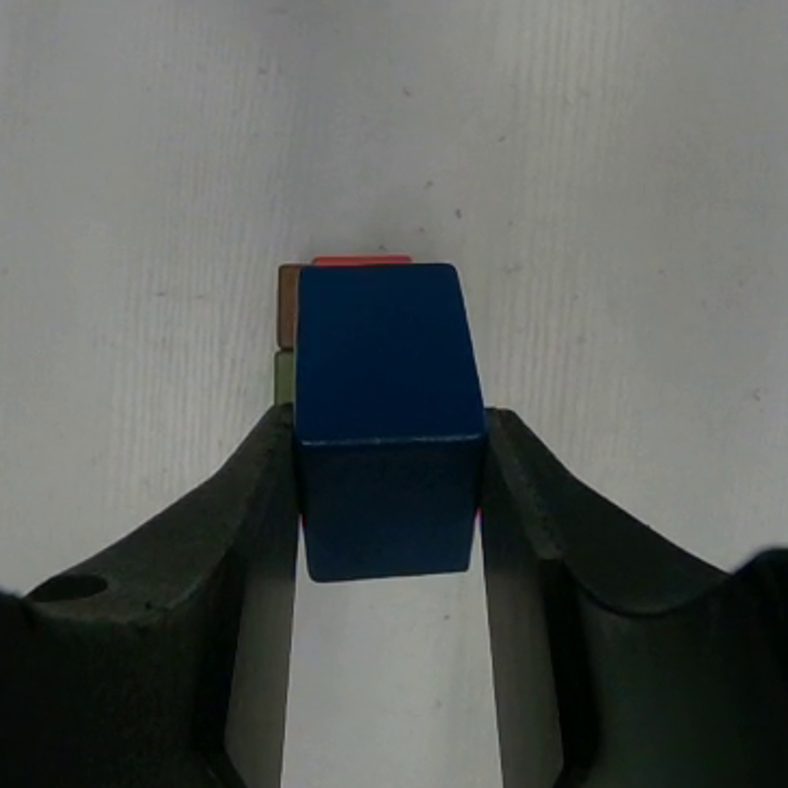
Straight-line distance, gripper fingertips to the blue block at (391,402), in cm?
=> 1.6
